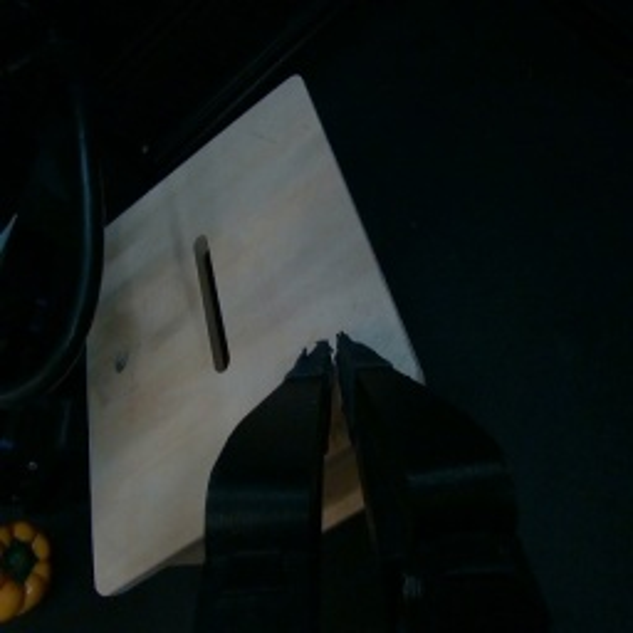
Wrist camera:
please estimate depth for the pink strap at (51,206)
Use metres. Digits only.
not in view
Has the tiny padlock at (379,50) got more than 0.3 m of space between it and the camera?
tiny padlock not found
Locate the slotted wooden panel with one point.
(236,372)
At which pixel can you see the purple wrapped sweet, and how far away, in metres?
no purple wrapped sweet in this image
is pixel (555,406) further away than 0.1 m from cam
yes
